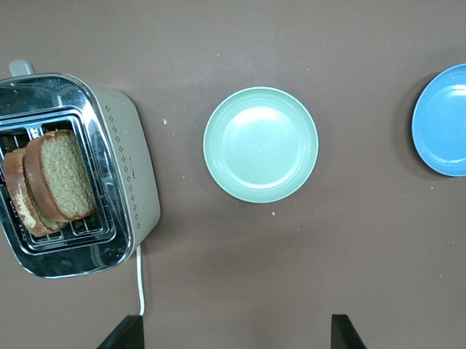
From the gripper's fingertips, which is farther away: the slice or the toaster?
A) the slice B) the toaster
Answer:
B
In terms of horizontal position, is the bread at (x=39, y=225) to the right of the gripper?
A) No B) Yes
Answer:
A
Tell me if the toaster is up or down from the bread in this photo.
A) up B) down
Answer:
A
